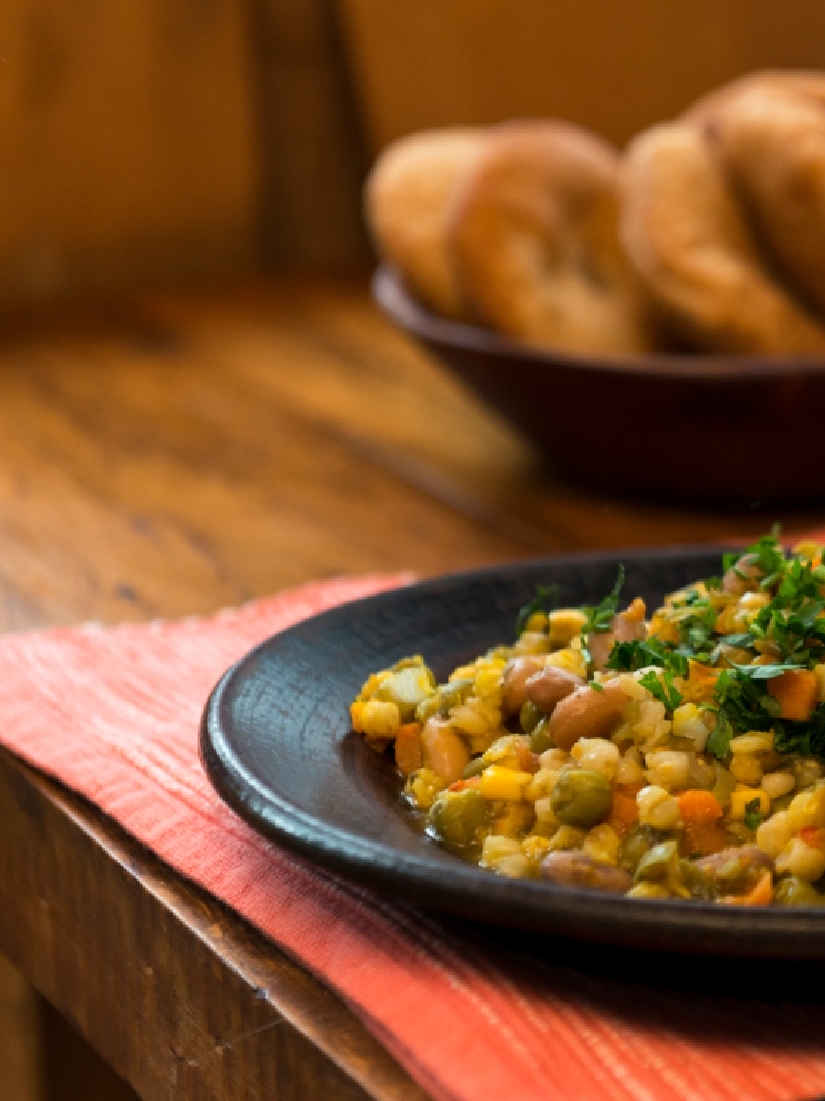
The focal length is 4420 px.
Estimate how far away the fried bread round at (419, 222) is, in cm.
127.3
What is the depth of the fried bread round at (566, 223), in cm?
124.0
